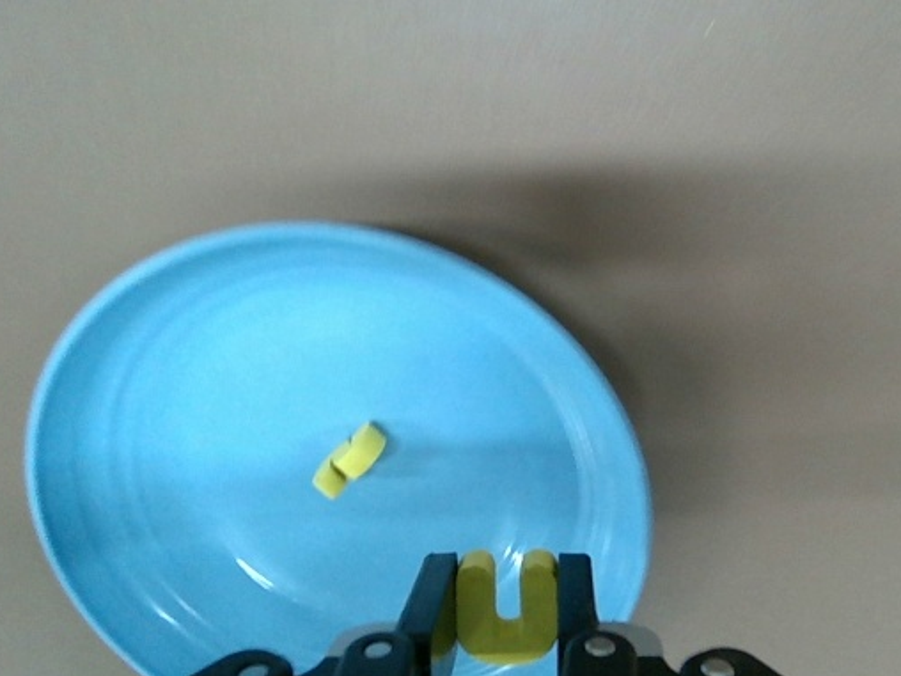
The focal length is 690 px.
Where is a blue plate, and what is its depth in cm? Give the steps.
Position in the image: (197, 393)
Edges: (29, 487), (613, 394)
Size in pixels = sqrt((613 - 29)^2 + (487 - 394)^2) = 591 px
True size ≈ 18.4 cm
Depth = focal length * true size / size in pixels = 690 * 18.4 / 591 = 21.5 cm
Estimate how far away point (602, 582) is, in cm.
22.6
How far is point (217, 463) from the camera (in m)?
0.229
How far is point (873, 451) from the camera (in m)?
0.229
